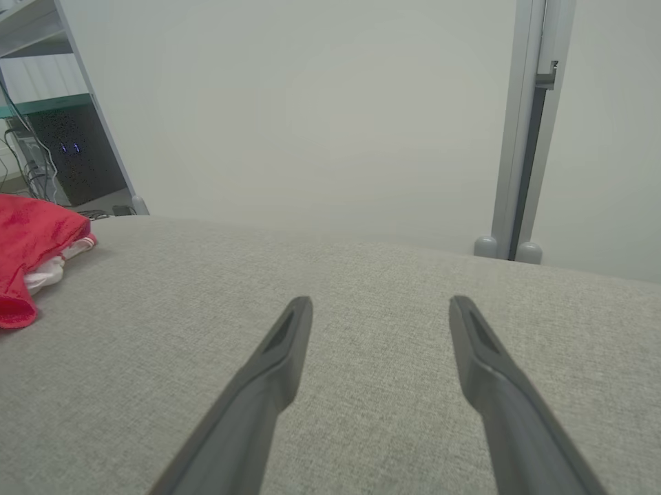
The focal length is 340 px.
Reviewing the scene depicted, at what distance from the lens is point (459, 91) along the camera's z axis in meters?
0.497

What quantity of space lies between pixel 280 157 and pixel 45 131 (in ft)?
5.025

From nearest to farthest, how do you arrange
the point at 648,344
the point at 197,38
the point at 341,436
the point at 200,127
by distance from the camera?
the point at 341,436
the point at 648,344
the point at 197,38
the point at 200,127

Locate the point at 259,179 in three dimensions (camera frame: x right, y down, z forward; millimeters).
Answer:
(-152, -146, 775)

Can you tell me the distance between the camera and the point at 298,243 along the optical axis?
1.130 feet

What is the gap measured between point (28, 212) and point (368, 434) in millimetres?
347

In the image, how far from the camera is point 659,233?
1.381 ft

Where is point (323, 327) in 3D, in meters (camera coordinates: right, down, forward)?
(-0.005, 0.048, 0.203)

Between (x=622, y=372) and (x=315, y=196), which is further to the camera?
(x=315, y=196)

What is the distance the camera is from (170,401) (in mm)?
166

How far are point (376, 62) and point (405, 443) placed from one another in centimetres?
55.4

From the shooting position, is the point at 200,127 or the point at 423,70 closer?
the point at 423,70

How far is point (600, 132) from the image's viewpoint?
42.0 centimetres

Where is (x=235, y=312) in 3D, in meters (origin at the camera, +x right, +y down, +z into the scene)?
(-0.062, 0.043, 0.229)

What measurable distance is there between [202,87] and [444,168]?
0.515 metres

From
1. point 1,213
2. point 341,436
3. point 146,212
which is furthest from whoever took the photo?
point 146,212

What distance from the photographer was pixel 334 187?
2.240ft

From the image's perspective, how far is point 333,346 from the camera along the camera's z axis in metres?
0.186

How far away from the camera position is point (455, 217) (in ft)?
1.902

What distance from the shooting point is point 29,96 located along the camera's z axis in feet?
6.733

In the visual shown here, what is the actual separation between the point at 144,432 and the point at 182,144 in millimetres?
803

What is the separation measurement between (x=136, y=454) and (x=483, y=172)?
54.1cm

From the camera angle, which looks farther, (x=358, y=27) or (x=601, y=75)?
(x=358, y=27)
